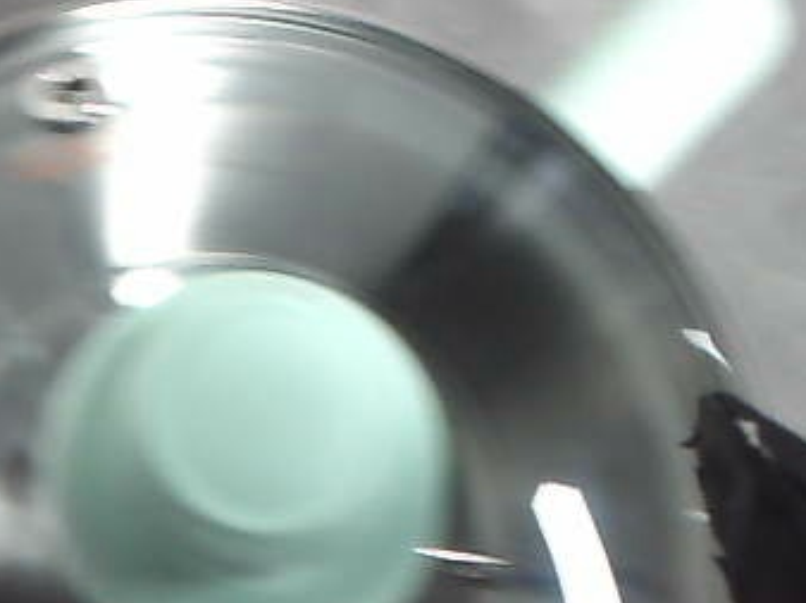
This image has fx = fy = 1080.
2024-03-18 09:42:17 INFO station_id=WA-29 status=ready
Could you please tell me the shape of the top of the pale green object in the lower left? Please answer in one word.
Round
State whether the green knob at 246,465 appears left or right of the gripper.
left
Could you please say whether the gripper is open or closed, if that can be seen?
It can't be clearly told from this photo whether the gripper is open or closed.
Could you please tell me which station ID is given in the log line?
The station ID in the log line is WA-29.
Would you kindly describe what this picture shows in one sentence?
A blurry close-up shows a shiny, round, lid-like object with a pale green knob, with a pale green handle-like piece at the upper right and a dark object at the right edge.
